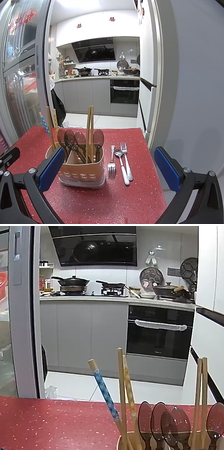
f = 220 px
Comparing the surface at column 171, row 265 with the surface at column 163, row 346, the object at greater depth is the surface at column 171, row 265.
Of the surface at column 139, row 349 and the surface at column 79, row 269, the one farther from the camera is the surface at column 79, row 269.
Between the surface at column 18, row 260 and the surface at column 195, row 343, the lens is nearest to the surface at column 18, row 260.
